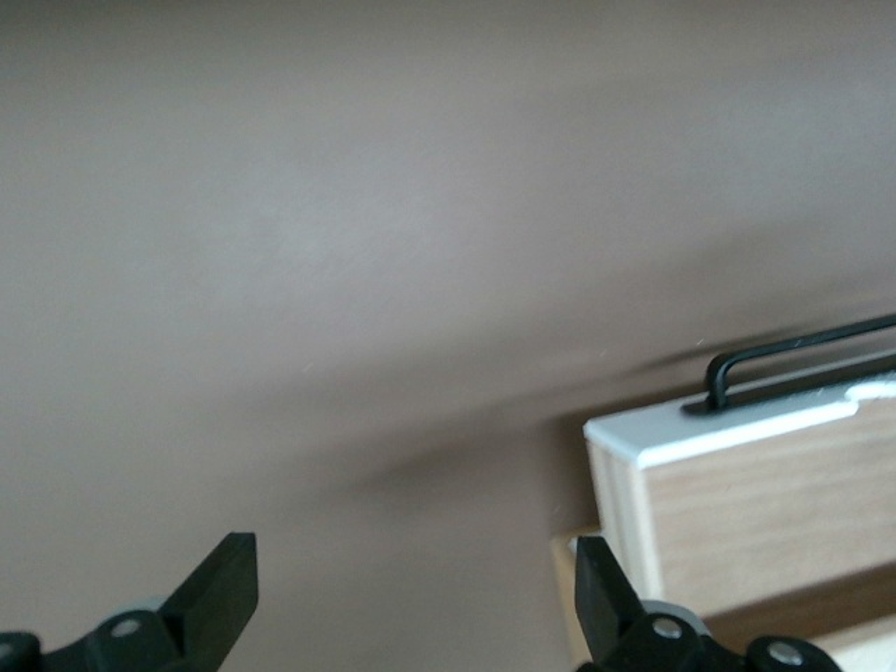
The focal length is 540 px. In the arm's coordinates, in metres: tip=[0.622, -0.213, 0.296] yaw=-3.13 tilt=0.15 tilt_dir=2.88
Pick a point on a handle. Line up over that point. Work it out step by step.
Handle: at (717, 385)
Going straight down, the gripper lands at: (390, 371)
Error right in the picture: about 0.209 m
Error up in the picture: about 0.006 m (as if seen from straight overhead; perspective puts the point's pixel below the landing spot)
Picture right, in the arm's axes = (cos(yaw), sin(yaw)) = (cos(-3.13), sin(-3.13)) = (-1.000, -0.012)
Picture up, in the arm's axes = (-sin(yaw), cos(yaw)) = (0.012, -1.000)
Move = error right * picture right + error up * picture up = 0.209 * (-1.000, -0.012) + 0.006 * (0.012, -1.000) = (-0.209, -0.009) m
New position = tip + move = (0.622, -0.213) + (-0.209, -0.009) = (0.413, -0.222) m
Distance to move = sqrt((-0.209)^2 + (-0.009)^2) = 0.209 m
Lined up to begin with (within 0.02 m)? 0.209 >= 0.02, so no
